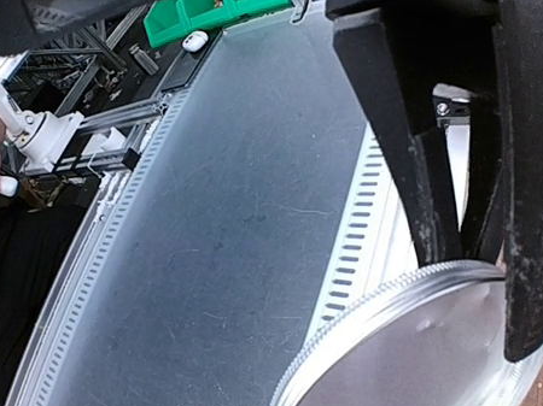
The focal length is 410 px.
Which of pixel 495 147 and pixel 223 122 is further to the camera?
pixel 223 122

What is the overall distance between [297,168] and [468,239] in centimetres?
34.3

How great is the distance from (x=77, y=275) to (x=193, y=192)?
22.8cm

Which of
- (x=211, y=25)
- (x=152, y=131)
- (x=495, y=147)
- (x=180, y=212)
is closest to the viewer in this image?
(x=495, y=147)

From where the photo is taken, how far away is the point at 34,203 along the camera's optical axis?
80.3 centimetres

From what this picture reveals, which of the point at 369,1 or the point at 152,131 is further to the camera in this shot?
the point at 152,131

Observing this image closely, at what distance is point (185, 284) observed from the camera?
429 millimetres

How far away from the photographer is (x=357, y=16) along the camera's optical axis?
0.279ft

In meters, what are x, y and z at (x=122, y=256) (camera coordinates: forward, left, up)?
(0.517, 0.198, -0.070)

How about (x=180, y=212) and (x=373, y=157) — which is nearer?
(x=373, y=157)

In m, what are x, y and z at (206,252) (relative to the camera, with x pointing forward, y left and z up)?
(0.439, 0.070, -0.054)

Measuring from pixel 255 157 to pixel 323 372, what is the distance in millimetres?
418

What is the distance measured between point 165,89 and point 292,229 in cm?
44.9

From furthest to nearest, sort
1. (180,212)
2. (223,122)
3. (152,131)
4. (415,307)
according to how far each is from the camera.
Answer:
(152,131) → (223,122) → (180,212) → (415,307)

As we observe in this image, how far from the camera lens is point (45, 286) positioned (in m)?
0.691

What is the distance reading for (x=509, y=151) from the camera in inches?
2.45

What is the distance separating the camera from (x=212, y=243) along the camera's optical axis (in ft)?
1.446

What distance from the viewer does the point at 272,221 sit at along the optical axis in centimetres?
41.5

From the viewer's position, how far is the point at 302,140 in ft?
1.504

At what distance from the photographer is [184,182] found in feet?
1.748

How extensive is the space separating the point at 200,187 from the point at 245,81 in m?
0.191

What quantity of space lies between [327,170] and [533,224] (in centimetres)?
35.6

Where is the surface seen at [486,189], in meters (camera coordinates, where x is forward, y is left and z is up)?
(0.100, -0.058, 0.004)
